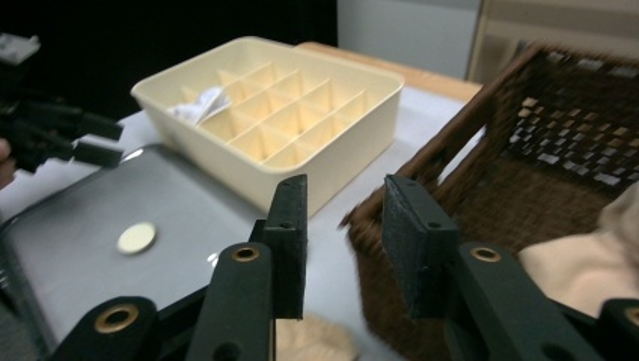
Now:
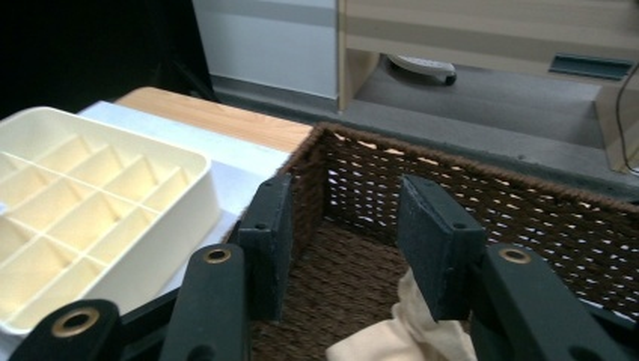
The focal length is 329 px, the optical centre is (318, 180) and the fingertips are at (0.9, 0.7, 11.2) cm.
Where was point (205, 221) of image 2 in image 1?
[384, 140]
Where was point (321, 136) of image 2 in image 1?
[535, 56]
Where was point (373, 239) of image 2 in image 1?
[558, 177]
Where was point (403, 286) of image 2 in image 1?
[608, 213]
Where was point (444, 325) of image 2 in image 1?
out of view
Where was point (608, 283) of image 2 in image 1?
out of view
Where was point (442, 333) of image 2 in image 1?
out of view
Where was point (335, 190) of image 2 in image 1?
[523, 123]
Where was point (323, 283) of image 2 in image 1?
[504, 205]
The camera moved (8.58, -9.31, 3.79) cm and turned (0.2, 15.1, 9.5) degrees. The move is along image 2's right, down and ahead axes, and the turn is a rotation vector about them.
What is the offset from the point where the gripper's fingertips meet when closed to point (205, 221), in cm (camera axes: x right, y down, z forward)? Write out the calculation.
Match in image 1: (384, 140)
Lens distortion: small
With the camera's turn undone = (384, 140) rotated by (-0.2, -15.1, -9.5) degrees = (290, 139)
Shift in x = 290 - 205 = 85 px
Pixels from centre = 290 - 318 = -28 px
Depth = (focal length * move right - pixels from centre * move ahead) / shift = (329 * 8.58 - (-28) * 3.79) / 85 = (2822.82 - (-106.12)) / 85 = 2928.94 / 85 = 34.5 cm
Right of the camera = (x - centre x) * depth / focal length = (205 - 318) * 34.5 / 329 = -11.8 cm
Down from the camera = (y - centre y) * depth / focal length = (221 - 180) * 34.5 / 329 = 4.3 cm
From the fingertips = (right, down, depth) - fingertips = (-11.8, 4.3, 34.5) - (0.9, 0.7, 11.2) = (-12.7, 3.6, 23.3) cm
Between the fingers? no
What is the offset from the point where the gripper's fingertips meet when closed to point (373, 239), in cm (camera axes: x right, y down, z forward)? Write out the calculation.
Match in image 1: (558, 177)
Lens distortion: small
With the camera's turn undone = (558, 177) rotated by (-0.2, -15.1, -9.5) degrees = (442, 151)
Shift in y = 151 - 239 = -88 px
Pixels from centre = 151 - 180 = -29 px
Depth = (focal length * move down - pixels from centre * move ahead) / shift = (329 * (-9.31) - (-29) * 3.79) / (-88) = (-3062.99 - (-109.91)) / (-88) = -2953.08 / (-88) = 33.6 cm
Right of the camera = (x - centre x) * depth / focal length = (373 - 318) * 33.6 / 329 = 5.6 cm
Down from the camera = (y - centre y) * depth / focal length = (239 - 180) * 33.6 / 329 = 6.0 cm
From the fingertips = (right, down, depth) - fingertips = (5.6, 6.0, 33.6) - (0.9, 0.7, 11.2) = (4.7, 5.3, 22.4) cm
Between the fingers? no
